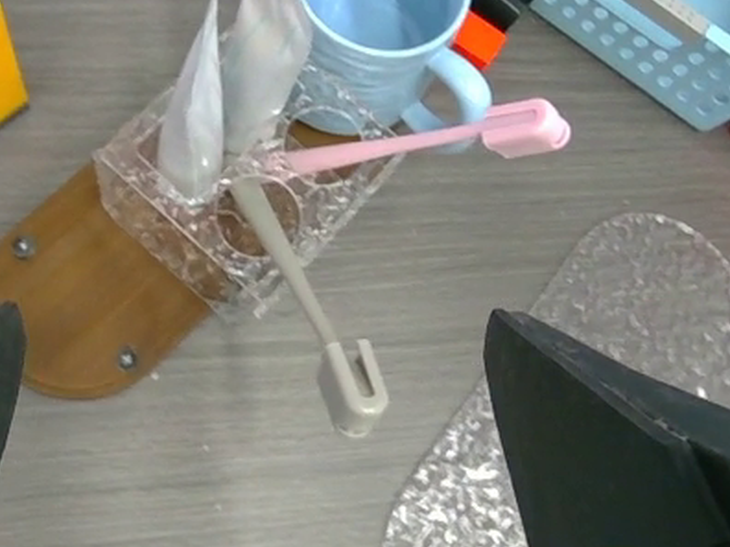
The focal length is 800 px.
Q: depth from camera for pixel <664, 91>
A: 52.2 cm.
Q: Is pixel <448, 538> more in the foreground than pixel <686, 485>? Write 1 for yes and 0 for no.
A: 0
Q: Estimate the distance from the camera to pixel <701, 177>.
A: 53.3 cm.
Q: Estimate the true distance between pixel <35, 297> and pixel <664, 91>.
A: 39.9 cm.
